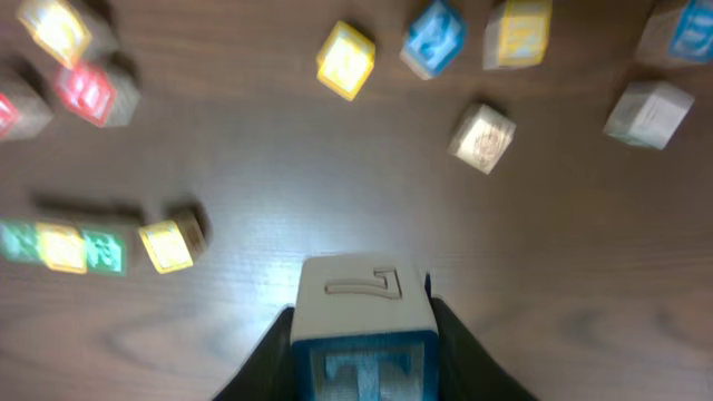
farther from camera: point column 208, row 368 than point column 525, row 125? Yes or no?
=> yes
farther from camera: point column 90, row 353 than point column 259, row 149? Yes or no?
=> yes
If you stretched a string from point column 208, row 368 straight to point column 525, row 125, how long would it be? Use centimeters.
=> 34.5
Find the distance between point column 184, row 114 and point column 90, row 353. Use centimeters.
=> 24.0
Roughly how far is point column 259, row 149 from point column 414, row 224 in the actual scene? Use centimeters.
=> 13.8
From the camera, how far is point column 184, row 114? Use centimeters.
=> 27.1
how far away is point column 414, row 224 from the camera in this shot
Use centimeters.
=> 29.7
